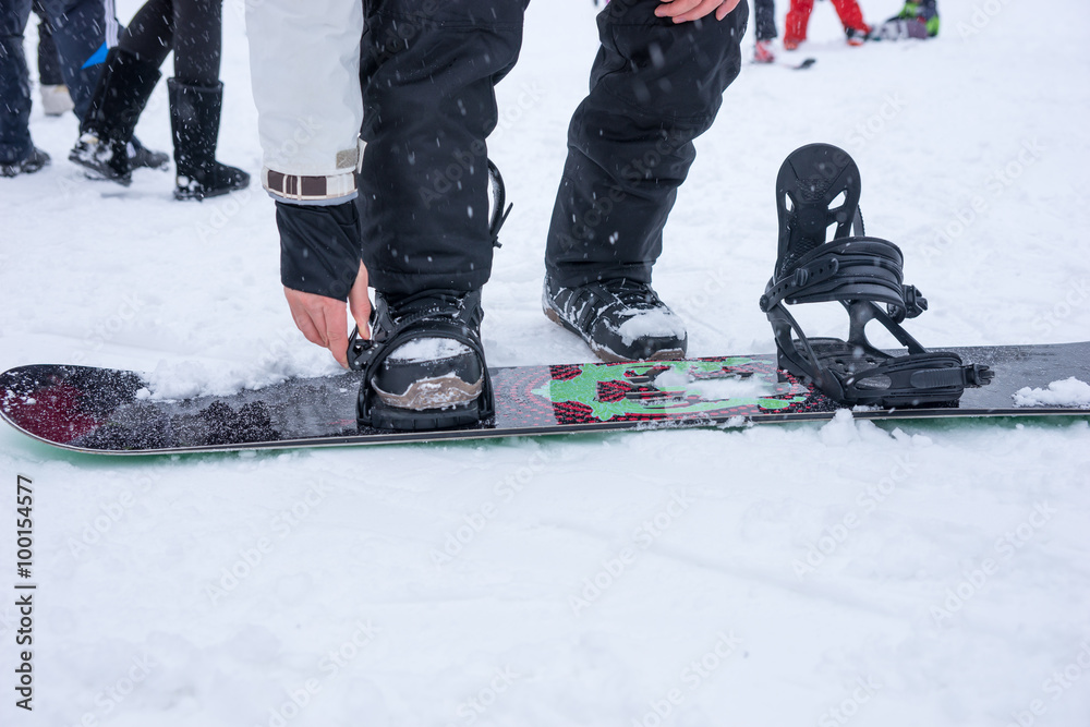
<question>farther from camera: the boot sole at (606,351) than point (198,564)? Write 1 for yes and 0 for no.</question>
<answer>1</answer>
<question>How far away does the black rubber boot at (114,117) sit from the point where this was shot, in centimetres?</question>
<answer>240.6</answer>
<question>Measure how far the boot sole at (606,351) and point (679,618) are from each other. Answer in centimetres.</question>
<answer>59.6</answer>
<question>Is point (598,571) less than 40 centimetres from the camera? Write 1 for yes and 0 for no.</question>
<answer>0</answer>
